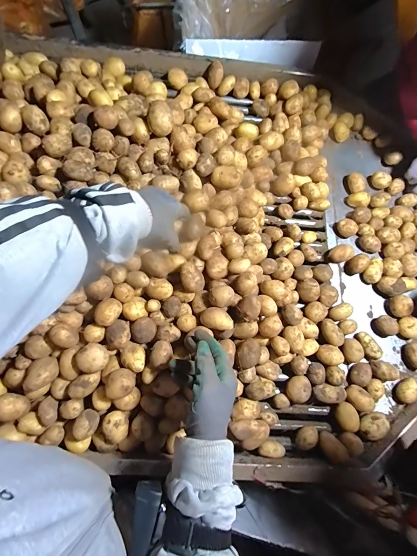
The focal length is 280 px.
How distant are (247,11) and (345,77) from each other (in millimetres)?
393

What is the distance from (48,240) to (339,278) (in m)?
0.60

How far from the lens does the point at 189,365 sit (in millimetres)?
459

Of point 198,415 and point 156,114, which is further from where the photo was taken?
point 156,114

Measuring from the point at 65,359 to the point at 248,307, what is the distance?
1.109 ft

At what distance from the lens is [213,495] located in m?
0.32

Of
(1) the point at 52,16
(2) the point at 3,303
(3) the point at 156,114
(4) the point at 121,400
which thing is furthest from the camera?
(1) the point at 52,16

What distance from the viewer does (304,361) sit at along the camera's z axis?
22.64 inches

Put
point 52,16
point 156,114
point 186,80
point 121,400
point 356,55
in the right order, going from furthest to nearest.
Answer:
point 52,16, point 356,55, point 186,80, point 156,114, point 121,400

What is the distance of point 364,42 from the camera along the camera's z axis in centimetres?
104.1

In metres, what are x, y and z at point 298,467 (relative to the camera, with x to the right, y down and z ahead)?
(0.161, 0.338, 0.506)

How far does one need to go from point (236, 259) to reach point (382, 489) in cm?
47.5

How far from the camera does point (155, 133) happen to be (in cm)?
56.5

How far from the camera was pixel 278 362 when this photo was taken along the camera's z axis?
582mm

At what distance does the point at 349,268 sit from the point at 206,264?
1.172 feet

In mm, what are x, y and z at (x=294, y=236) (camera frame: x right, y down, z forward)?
(203, -98, 670)

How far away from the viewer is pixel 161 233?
489 mm

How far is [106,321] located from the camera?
0.49 metres

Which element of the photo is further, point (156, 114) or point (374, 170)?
point (374, 170)

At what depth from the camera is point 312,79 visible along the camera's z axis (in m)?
0.79

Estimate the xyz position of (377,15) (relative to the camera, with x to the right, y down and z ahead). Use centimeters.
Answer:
(71.5, -111.3, 120.3)

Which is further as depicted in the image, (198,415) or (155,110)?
(155,110)

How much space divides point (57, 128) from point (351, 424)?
30.67 inches
